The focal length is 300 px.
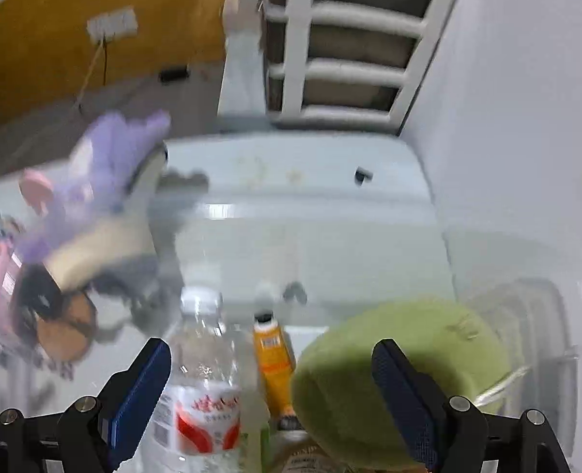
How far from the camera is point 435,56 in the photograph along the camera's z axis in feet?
1.093

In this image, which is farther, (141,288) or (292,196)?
(292,196)

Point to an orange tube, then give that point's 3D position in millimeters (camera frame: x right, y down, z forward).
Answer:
(273, 361), at (-15, 111, 249)

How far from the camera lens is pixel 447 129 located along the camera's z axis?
1.138ft

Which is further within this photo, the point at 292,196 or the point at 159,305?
the point at 292,196

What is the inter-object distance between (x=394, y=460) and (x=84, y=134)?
0.997 meters

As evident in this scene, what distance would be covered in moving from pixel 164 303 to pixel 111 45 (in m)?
0.912

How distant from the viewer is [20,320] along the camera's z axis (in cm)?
25.8

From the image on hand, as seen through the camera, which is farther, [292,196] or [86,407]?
[292,196]

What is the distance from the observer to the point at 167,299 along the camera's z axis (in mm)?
322

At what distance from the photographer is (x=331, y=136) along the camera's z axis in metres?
0.447

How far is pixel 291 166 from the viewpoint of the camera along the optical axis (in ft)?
1.358

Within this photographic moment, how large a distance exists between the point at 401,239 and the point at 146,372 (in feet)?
1.147

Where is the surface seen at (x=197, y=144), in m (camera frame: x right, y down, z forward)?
(-0.140, -0.142, 0.427)

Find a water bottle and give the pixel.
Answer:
(203,395)

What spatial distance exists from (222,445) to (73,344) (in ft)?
0.800

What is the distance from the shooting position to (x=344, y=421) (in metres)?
0.145

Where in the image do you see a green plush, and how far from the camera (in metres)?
[343, 382], 0.147 metres

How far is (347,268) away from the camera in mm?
349

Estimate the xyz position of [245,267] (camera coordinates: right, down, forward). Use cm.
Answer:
(-5.3, 3.6, 34.5)
